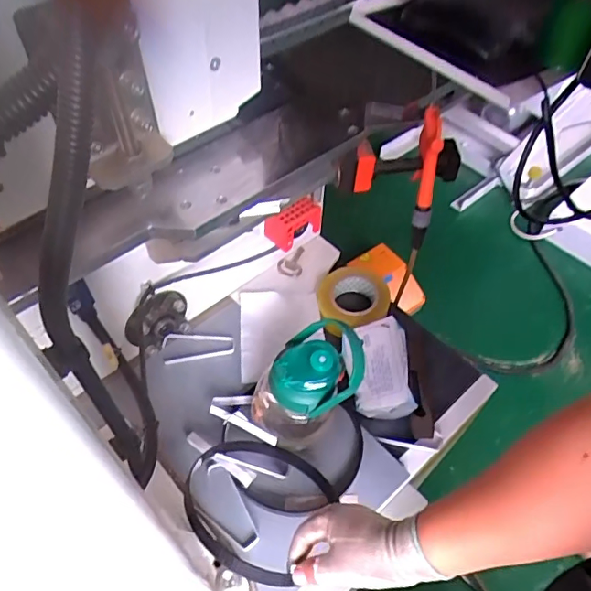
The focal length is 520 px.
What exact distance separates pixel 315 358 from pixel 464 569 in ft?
0.913

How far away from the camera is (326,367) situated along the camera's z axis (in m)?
0.646

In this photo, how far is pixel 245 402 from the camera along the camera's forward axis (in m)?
0.791

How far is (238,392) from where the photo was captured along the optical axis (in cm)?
82.5

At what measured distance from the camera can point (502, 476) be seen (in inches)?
16.73

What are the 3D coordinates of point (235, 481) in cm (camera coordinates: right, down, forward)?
(-8.3, 25.8, 71.5)

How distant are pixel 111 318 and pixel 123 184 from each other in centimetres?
27.9

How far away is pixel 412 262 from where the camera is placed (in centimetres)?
91.2

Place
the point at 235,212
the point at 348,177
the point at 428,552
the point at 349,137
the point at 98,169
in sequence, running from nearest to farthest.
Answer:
the point at 428,552 < the point at 98,169 < the point at 235,212 < the point at 349,137 < the point at 348,177

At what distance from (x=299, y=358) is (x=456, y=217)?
6.640 ft

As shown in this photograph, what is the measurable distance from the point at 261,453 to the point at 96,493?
0.736 ft

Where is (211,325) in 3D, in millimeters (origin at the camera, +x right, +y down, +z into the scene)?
(-142, 50, 873)

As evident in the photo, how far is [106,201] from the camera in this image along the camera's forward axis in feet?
1.789

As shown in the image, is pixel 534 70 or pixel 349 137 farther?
pixel 349 137

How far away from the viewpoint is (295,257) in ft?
3.355

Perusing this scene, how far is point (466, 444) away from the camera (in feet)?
5.128

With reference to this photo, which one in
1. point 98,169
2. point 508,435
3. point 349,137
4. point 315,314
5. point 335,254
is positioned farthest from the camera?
point 508,435

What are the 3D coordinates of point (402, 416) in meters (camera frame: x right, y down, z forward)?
(0.168, 0.190, 0.808)

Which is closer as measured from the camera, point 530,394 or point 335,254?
point 335,254

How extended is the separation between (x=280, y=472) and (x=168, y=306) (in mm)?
302

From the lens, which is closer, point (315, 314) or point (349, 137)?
point (349, 137)

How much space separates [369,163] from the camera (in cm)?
73.0

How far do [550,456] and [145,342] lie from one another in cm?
59.3
